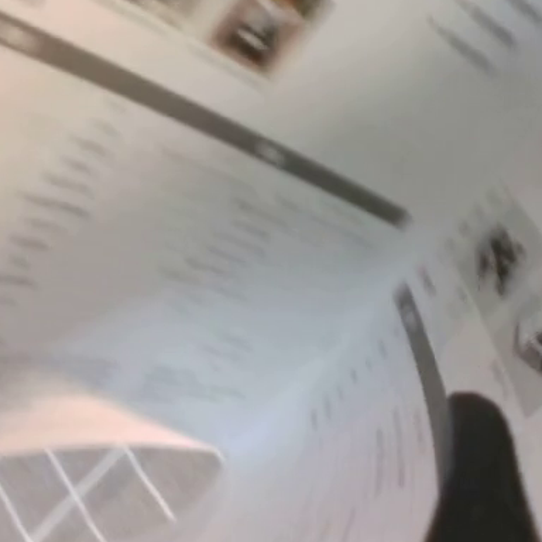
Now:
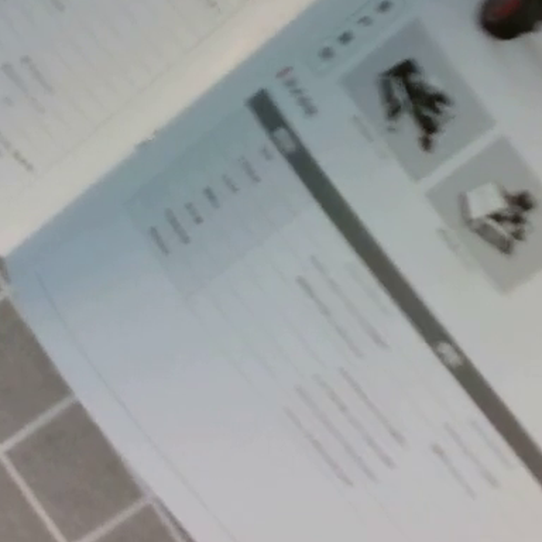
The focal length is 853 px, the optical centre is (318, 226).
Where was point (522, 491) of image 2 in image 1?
out of view
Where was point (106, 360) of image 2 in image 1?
out of view
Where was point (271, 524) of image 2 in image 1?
out of view
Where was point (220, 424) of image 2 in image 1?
out of view
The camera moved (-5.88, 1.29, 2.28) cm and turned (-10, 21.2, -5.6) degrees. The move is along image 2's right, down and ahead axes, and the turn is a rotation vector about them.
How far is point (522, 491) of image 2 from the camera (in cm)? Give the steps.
Same point in image 1: out of view, so can't triangulate
Depth ≈ 29.3 cm
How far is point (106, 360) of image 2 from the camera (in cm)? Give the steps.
Same point in image 1: out of view, so can't triangulate
Depth ≈ 30.4 cm
